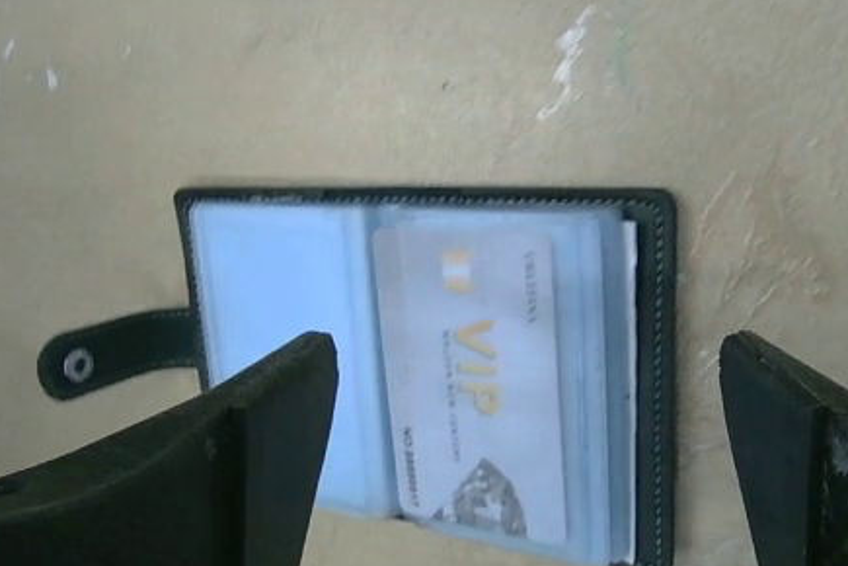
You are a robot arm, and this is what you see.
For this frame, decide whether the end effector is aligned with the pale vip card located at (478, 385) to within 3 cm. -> no
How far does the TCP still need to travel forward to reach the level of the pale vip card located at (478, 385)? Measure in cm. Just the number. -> 2.3
